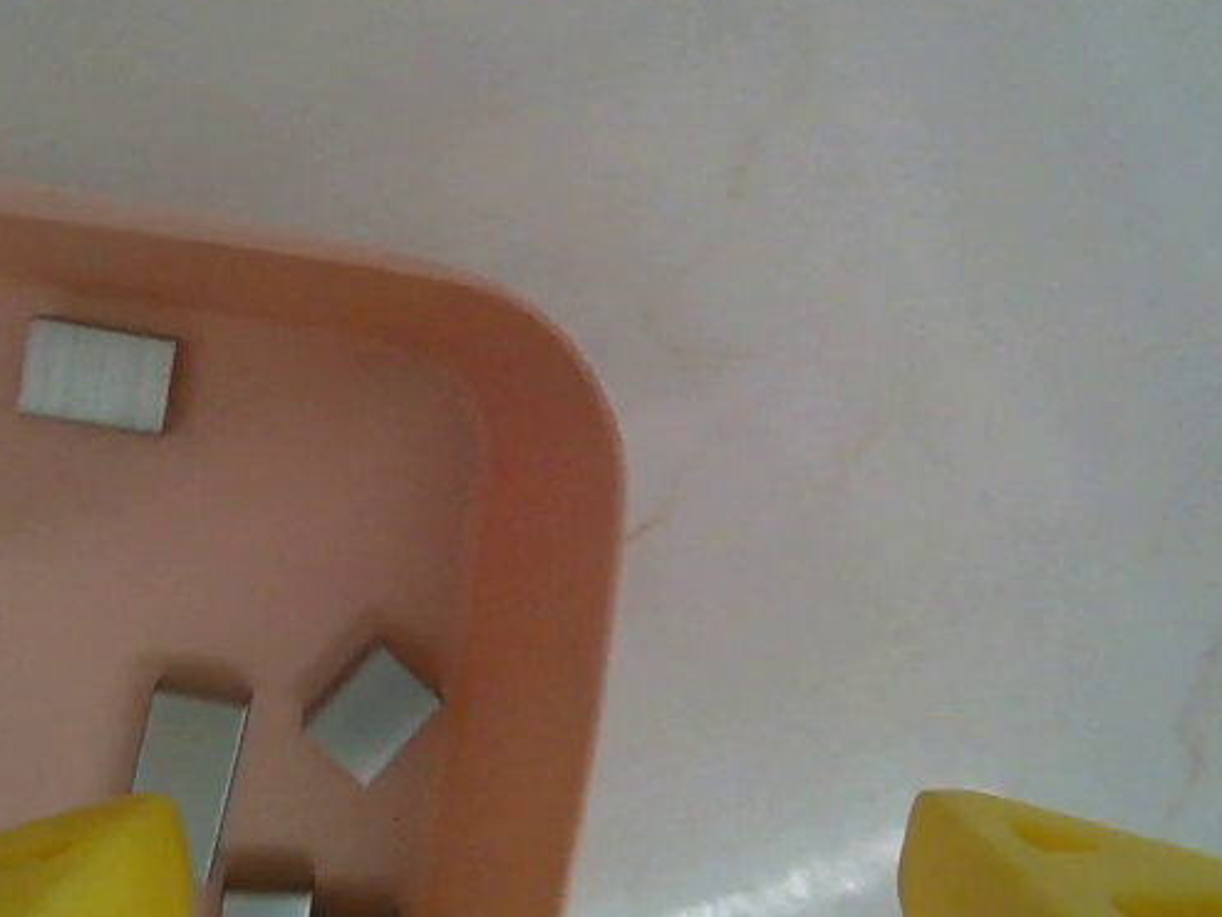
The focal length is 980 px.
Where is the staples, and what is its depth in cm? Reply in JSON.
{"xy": [192, 774], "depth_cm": 13.4}
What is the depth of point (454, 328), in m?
0.117
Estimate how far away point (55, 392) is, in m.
0.124
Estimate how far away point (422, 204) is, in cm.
13.0
